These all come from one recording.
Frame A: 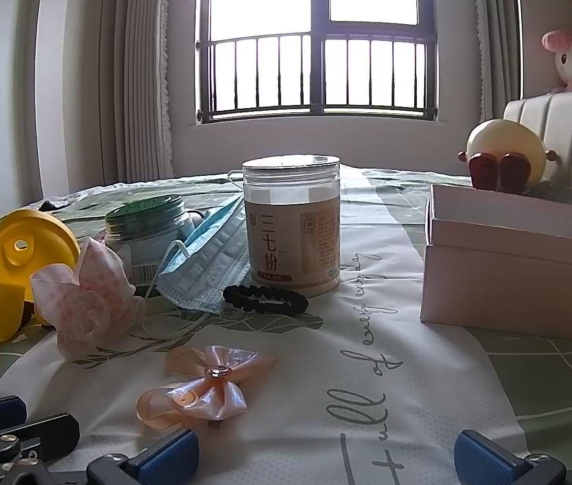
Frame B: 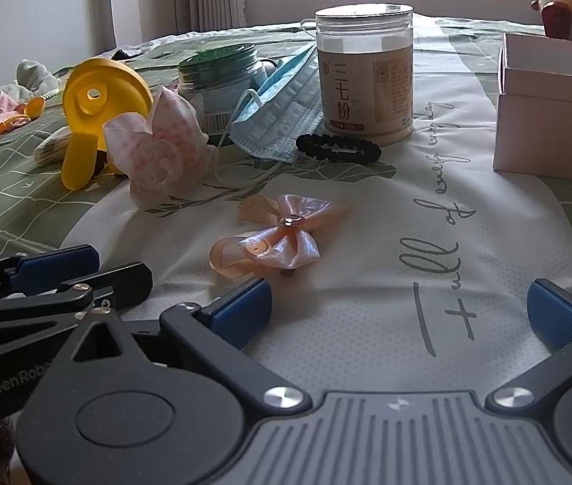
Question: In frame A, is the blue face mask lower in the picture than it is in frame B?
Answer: yes

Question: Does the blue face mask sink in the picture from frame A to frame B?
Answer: no

